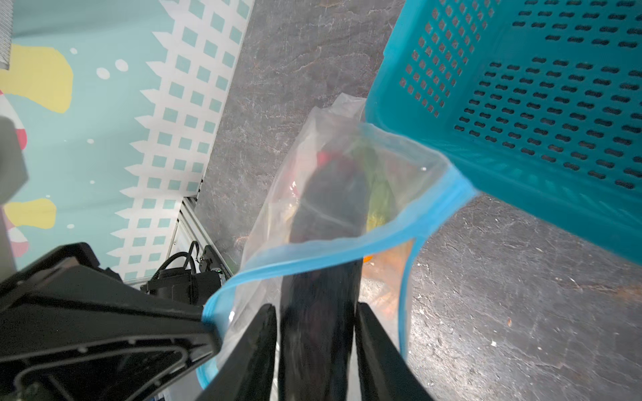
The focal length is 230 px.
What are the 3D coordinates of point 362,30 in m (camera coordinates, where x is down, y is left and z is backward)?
(-0.220, -0.068, -0.328)

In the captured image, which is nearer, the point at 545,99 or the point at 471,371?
the point at 545,99

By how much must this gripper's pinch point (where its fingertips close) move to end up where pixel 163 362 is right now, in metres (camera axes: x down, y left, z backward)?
(0.024, 0.069, -0.009)

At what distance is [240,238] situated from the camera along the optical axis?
1.593 ft

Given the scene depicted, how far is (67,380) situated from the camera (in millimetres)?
94

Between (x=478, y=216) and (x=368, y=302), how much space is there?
0.160 m

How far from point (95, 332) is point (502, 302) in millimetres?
292

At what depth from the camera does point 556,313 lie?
0.188 metres

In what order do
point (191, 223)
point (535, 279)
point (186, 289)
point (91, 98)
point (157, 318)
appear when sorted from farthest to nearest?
point (191, 223)
point (91, 98)
point (186, 289)
point (535, 279)
point (157, 318)

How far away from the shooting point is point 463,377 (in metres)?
0.224

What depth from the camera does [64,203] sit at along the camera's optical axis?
0.510 metres

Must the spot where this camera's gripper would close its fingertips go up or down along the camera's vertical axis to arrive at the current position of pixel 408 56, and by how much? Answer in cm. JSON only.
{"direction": "up", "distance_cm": 15.5}

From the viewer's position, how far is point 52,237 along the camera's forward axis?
52.2 cm

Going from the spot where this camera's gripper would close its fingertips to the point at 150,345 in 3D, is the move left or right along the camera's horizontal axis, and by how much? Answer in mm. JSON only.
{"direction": "left", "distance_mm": 68}

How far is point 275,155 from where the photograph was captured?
1.412ft

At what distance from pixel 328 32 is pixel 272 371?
42.0 centimetres

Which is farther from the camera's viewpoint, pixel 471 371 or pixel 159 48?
pixel 159 48

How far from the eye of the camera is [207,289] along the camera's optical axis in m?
0.423

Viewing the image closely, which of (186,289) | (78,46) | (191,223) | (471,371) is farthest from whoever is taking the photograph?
(191,223)

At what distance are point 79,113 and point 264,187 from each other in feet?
1.358

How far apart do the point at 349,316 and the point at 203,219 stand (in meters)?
0.605

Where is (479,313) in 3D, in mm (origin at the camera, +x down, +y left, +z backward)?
(112, -161, -220)

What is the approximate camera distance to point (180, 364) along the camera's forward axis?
10.1cm

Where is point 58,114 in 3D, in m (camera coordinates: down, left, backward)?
(-0.143, 0.512, -0.447)

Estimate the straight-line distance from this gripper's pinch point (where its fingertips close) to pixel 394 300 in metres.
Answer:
0.214

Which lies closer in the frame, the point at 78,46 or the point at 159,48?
the point at 78,46

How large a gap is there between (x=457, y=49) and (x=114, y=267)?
2.923 ft
